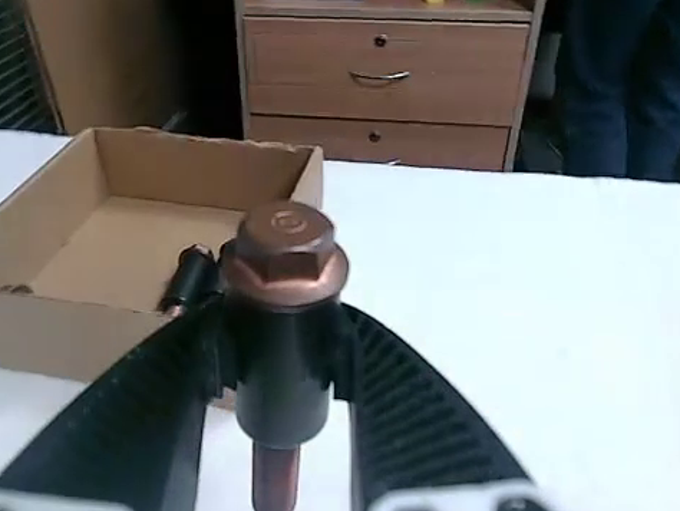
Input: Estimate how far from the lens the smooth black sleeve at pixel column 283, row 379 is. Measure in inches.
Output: 5 inches
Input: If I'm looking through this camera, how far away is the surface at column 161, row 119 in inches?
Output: 59 inches
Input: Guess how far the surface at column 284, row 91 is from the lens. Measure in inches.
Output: 50 inches
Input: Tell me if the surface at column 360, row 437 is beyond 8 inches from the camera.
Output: no
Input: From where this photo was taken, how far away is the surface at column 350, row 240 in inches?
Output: 16 inches
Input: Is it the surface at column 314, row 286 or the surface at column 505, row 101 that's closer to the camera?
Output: the surface at column 314, row 286
